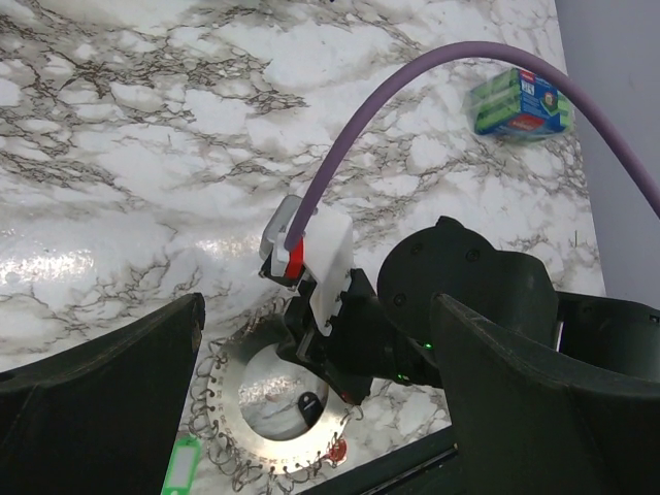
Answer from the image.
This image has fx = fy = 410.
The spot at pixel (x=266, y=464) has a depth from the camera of 355 millimetres.
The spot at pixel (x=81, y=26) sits 322 millimetres from the camera.
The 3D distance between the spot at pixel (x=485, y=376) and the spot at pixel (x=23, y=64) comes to 376 millimetres.
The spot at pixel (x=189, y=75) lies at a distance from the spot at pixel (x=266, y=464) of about 355 millimetres.
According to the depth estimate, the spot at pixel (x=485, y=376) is 98 millimetres from the camera.
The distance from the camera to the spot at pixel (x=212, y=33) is 380 millimetres.
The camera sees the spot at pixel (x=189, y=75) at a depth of 363 millimetres.
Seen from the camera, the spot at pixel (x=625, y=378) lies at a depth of 74 millimetres.
